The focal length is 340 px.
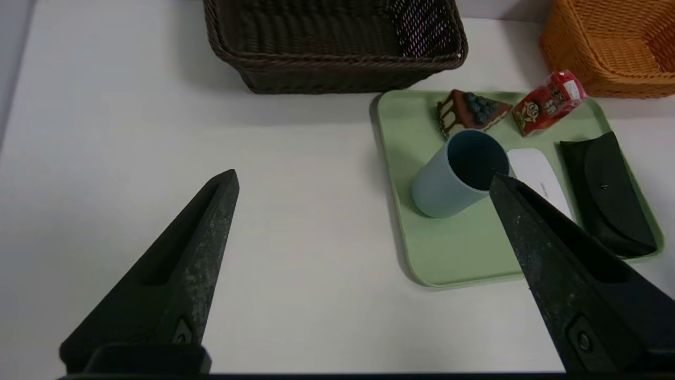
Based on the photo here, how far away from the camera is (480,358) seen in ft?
1.214

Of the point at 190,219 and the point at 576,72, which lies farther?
the point at 576,72

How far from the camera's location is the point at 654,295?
2.86 inches

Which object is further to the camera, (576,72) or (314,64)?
(576,72)

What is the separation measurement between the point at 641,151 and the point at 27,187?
2.728 feet

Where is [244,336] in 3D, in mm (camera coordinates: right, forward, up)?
(-92, 337, -144)

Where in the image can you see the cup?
[459, 173]

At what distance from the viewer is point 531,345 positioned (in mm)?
385

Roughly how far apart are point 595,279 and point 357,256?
0.319 meters

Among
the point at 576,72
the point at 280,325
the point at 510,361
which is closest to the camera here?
the point at 280,325

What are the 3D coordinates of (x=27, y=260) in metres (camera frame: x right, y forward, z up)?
(-0.302, 0.328, -0.066)

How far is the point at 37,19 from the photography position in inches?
16.92

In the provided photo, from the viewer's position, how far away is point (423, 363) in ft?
1.174

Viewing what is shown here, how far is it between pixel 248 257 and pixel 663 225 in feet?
1.892

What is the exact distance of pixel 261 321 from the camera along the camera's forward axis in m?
0.346

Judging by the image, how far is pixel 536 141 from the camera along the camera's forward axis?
19.69 inches

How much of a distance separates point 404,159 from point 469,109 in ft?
0.341

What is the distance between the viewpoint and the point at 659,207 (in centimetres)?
49.6
